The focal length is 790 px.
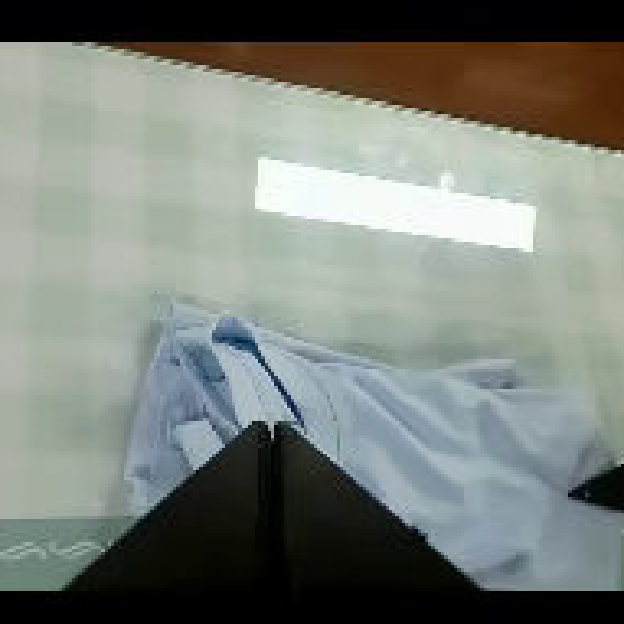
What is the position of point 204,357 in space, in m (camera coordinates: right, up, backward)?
(-0.071, -0.030, -0.517)

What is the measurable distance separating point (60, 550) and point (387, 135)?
45.2 centimetres

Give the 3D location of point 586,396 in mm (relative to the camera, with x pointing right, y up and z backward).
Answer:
(233, -72, -675)

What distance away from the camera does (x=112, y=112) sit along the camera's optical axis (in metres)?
0.60

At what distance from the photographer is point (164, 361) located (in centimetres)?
52.2

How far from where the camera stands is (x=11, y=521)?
44.7 cm

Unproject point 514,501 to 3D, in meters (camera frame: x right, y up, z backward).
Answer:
(0.150, -0.141, -0.585)

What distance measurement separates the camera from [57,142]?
57.0cm

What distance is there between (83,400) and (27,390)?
3.4 cm

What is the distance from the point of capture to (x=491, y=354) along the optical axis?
2.139 feet

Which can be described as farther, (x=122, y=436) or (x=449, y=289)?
(x=449, y=289)

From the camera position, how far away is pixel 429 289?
65.3 cm

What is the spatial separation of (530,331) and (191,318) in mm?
302

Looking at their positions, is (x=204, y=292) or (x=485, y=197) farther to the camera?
(x=485, y=197)

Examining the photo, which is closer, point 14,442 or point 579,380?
point 14,442

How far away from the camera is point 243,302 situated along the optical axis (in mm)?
574

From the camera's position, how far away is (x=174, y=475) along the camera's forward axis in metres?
0.49

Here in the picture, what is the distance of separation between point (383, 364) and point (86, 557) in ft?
0.85

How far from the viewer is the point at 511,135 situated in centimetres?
78.5

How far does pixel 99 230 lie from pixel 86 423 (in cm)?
14.3

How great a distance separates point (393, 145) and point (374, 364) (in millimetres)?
226
